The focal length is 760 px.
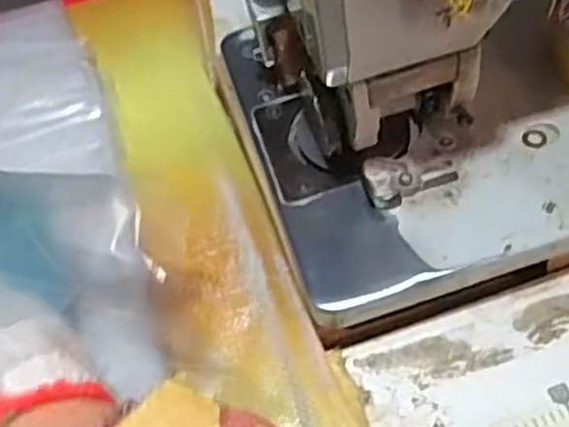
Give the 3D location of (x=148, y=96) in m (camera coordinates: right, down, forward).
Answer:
(-0.093, -0.081, 0.538)

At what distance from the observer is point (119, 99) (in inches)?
21.08

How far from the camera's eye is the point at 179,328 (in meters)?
0.418

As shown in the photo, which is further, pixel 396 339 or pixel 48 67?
pixel 48 67

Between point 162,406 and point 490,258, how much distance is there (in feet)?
0.652

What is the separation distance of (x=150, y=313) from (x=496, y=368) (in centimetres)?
19.4

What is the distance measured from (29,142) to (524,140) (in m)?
0.305

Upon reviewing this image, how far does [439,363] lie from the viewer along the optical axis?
1.370 ft

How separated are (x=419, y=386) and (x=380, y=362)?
0.026 meters

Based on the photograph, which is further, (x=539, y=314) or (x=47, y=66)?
(x=47, y=66)

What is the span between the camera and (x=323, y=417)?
38.3 cm

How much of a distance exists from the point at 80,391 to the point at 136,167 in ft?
0.718

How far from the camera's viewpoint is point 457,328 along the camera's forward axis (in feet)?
1.407

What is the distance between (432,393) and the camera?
40.7cm

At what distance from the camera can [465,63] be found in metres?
0.389

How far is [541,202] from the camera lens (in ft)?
1.348

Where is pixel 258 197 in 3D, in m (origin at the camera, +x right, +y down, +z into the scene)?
(-0.015, -0.009, 0.464)

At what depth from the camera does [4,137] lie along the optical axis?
19.40 inches

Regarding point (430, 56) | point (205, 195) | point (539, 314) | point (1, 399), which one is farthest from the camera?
point (205, 195)

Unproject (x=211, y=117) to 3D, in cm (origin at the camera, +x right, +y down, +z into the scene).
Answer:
(-4.8, -6.4, 51.2)

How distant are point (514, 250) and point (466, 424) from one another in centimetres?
9.7

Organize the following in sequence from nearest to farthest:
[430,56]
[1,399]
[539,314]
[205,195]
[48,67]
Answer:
[1,399] → [430,56] → [539,314] → [205,195] → [48,67]

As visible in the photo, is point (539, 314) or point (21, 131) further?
point (21, 131)
